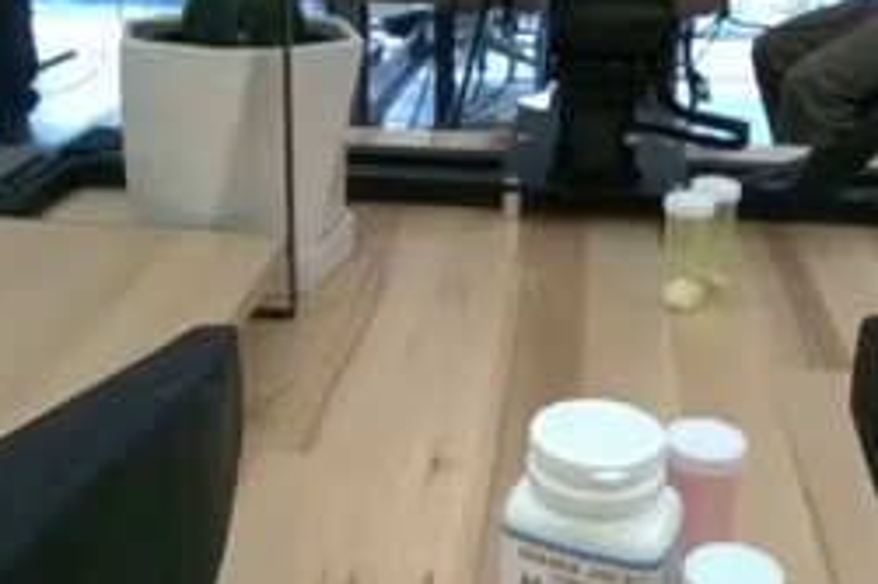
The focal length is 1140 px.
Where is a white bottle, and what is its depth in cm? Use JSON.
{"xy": [592, 508], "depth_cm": 31.2}
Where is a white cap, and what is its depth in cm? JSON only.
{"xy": [732, 578], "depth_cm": 29.7}
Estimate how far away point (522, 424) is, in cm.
49.6
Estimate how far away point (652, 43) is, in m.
0.731
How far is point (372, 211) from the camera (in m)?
0.764
